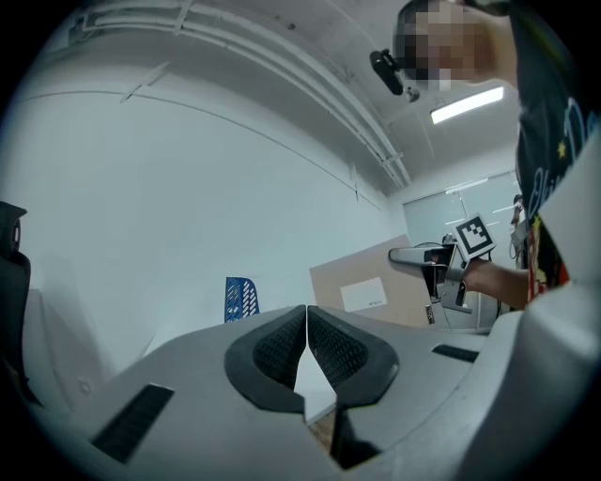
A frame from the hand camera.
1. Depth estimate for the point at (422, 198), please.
2026 mm
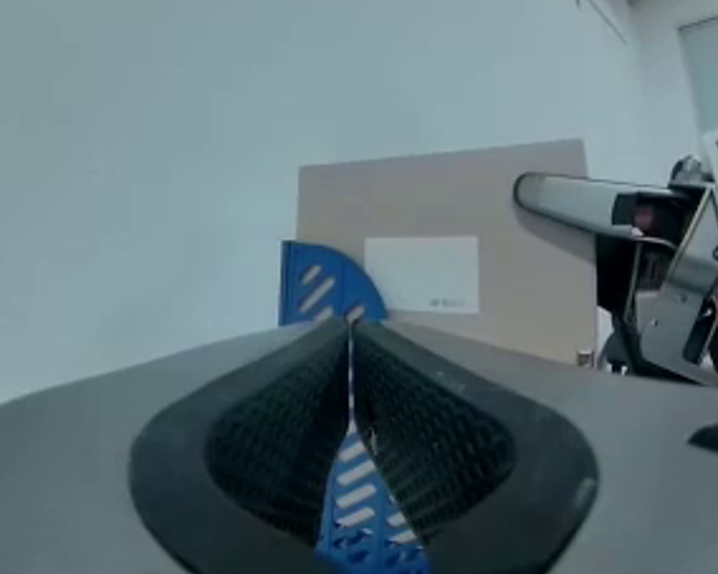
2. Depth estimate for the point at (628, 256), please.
233 mm
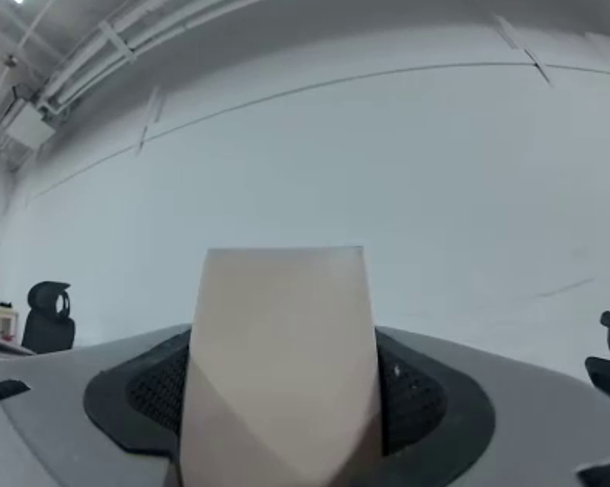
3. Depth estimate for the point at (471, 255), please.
694 mm
